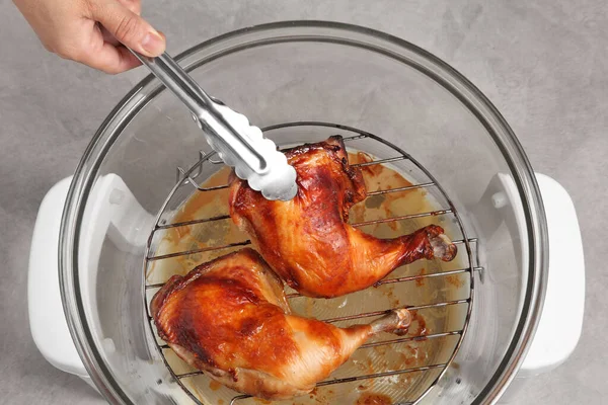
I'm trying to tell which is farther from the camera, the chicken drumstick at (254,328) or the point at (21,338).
The point at (21,338)
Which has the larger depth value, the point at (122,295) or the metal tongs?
The point at (122,295)
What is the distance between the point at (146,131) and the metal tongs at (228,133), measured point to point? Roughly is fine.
18 cm
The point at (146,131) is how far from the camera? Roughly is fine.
82 cm
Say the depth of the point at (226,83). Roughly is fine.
84 cm
